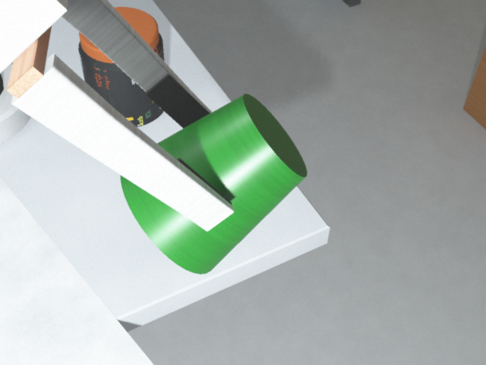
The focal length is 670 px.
Between the point at x=68, y=44 and the cup at x=233, y=168, the one that comes first in depth is the cup at x=233, y=168.
The depth of the point at x=86, y=68 is 69 cm.
Seen from the camera, the point at x=250, y=30 lies at a depth of 240 cm.
